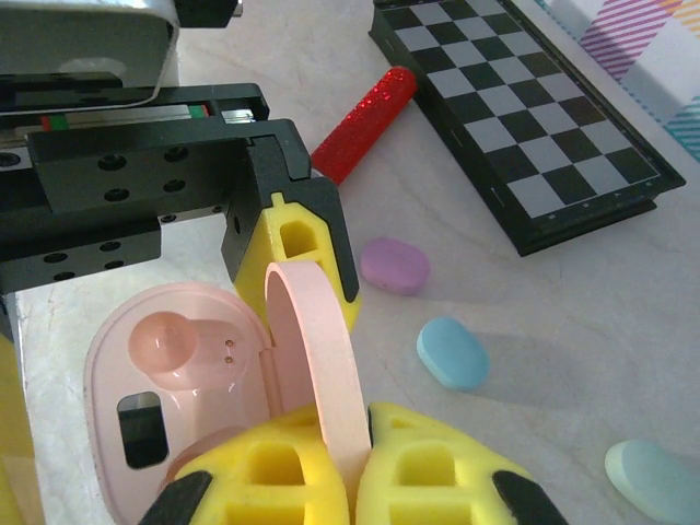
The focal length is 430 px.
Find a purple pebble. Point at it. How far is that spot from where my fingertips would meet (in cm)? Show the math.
Where the fingertips would meet: at (351, 426), depth ≈ 9.3 cm
Purple pebble: at (394, 266), depth ≈ 35.8 cm
Ahead = object depth - fingertip depth = 35.8 - 9.3 = 26.5 cm
Right of the fingertips ≈ 4.0 cm
Down from the fingertips ≈ -3.3 cm
Total distance = sqrt(ahead^2 + right^2 + down^2) = sqrt(26.5^2 + 4.0^2 + (-3.3)^2) = 27.0 cm
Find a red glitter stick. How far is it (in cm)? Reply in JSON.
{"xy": [361, 123], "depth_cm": 42.1}
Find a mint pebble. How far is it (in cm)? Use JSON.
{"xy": [656, 481], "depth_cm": 29.4}
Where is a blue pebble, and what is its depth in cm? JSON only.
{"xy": [451, 352], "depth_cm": 32.7}
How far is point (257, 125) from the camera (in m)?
0.12
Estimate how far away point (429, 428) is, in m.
0.08
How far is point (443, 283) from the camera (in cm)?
38.3
